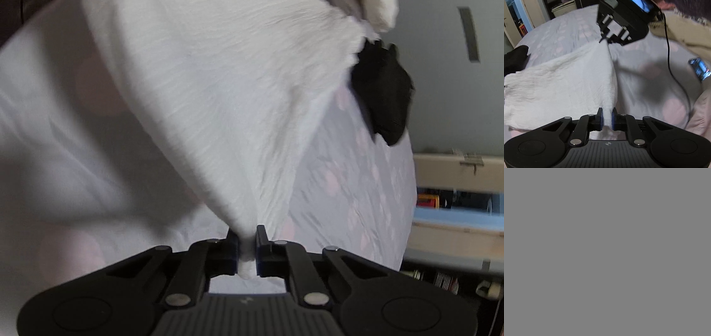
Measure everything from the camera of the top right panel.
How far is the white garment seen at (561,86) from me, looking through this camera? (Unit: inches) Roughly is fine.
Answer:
11 in.
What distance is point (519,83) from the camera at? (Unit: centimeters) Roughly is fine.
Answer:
28 cm.
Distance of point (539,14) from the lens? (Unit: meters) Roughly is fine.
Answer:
2.33 m.
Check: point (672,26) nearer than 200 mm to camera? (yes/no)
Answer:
No.
